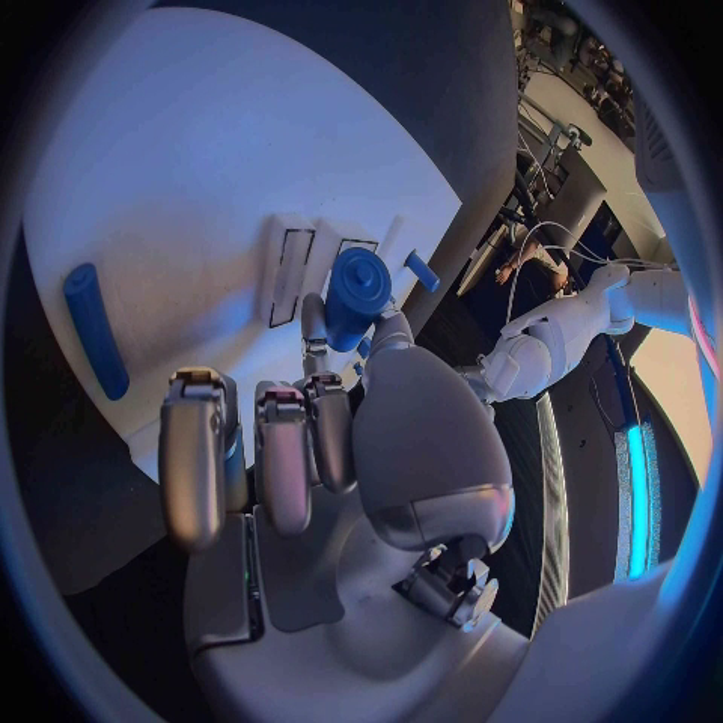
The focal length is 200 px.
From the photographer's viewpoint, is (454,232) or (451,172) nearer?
(451,172)

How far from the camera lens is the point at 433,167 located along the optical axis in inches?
5.68

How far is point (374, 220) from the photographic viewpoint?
5.60 inches

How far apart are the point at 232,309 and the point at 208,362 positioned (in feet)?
0.11

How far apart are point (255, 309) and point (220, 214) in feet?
0.18

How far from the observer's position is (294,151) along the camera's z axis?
0.231 ft

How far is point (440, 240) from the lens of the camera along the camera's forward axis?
0.27 meters

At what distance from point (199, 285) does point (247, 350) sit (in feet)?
0.20

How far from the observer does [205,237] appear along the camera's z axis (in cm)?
6.7

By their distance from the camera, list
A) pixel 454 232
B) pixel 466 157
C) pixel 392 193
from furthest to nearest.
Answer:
pixel 454 232 → pixel 466 157 → pixel 392 193

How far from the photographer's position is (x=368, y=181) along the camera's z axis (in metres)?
0.11

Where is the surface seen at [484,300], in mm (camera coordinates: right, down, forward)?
(1532, -578, 2101)

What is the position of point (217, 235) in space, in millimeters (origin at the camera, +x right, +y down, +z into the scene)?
(-62, -45, 71)

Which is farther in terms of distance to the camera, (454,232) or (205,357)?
(454,232)

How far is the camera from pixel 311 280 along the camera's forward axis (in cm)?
11.8

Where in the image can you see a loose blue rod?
(95,327)

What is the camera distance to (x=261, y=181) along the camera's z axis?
7.0cm

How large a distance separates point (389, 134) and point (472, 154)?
168mm
